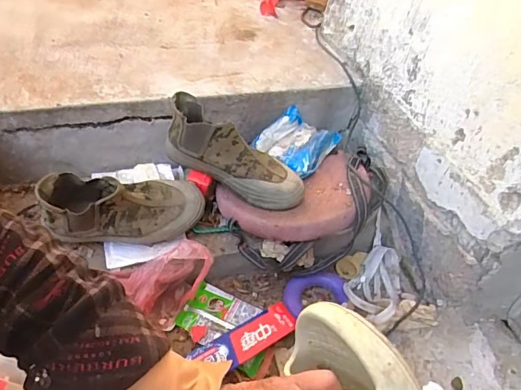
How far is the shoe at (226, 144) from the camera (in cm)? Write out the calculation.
Opposite edges: (172, 115), (298, 205)
Actual size parallel to the image plane ≈ 24.1 cm
Apparent size = √((298 − 172)² + (205 − 115)²) = 155 px
Focal length ≈ 450 px
Distance from the camera = focal length × actual size / apparent size = 450 × 24.1 / 155 = 70.0 cm
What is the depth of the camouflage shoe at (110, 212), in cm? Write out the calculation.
Opposite edges: (35, 198), (204, 210)
Actual size parallel to the image plane ≈ 24.9 cm
Apparent size = √((204 − 35)² + (210 − 198)²) = 169 px
Distance from the camera = focal length × actual size / apparent size = 450 × 24.9 / 169 = 66.3 cm
